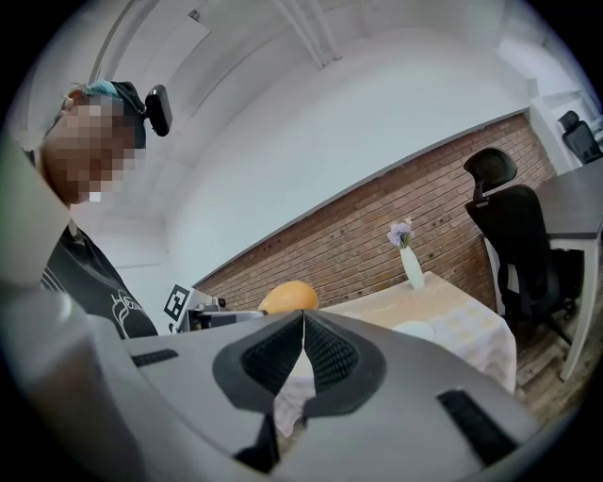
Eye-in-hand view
**What's the camera depth reading for the spot at [393, 208] (cm)? Use a full sentence.**
The spot at [393, 208] sits 88.0 centimeters from the camera.

**Give the depth of the spot at [306, 192] relative to the camera. In cm, please. Use a full sentence.**
The distance from the camera to the spot at [306, 192] is 101.5 centimeters.

**Of the two, the spot at [245, 245] and the spot at [357, 183], which one is farther back? Use a full sentence.**
Measured from the camera, the farther of the spot at [245, 245] and the spot at [357, 183] is the spot at [245, 245].

